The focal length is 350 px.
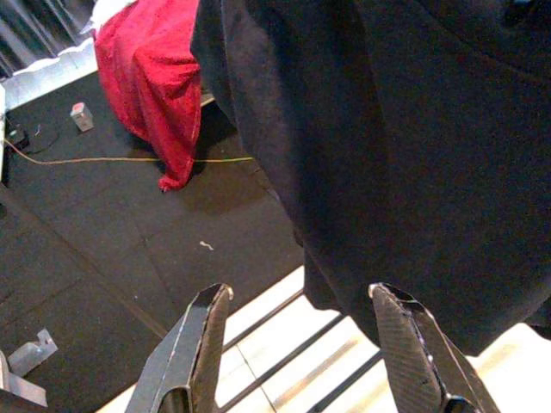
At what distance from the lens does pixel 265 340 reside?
2.977 feet

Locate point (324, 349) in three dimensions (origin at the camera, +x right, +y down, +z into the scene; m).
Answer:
(0.117, 0.353, 0.870)

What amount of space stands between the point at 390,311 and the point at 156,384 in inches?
2.46

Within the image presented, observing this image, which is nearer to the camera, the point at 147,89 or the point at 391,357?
the point at 391,357

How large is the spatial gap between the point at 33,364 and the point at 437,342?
120.9 cm

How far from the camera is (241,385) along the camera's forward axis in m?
0.850

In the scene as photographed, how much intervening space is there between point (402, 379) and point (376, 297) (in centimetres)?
2.8

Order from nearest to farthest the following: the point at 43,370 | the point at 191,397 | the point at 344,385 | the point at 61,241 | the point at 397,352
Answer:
1. the point at 191,397
2. the point at 397,352
3. the point at 61,241
4. the point at 344,385
5. the point at 43,370

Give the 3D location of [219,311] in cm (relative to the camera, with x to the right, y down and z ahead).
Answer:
(-1.6, 2.8, 9.4)

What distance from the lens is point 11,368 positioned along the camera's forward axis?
3.145 feet

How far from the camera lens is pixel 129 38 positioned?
1.249 metres

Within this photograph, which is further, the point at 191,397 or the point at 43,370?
the point at 43,370

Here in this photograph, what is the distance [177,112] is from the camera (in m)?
1.177

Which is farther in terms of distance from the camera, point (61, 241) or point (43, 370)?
point (43, 370)

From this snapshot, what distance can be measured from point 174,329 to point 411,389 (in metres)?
0.058

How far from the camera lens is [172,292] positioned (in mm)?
1036

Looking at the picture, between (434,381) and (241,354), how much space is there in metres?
0.902

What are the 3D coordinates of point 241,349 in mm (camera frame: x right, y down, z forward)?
(-93, 366, 903)

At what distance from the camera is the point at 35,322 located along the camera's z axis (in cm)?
105.9

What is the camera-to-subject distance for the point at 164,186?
4.391 feet

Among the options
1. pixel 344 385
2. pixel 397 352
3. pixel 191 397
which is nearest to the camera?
pixel 191 397

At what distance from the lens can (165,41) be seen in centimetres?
116.9

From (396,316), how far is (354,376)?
733 millimetres
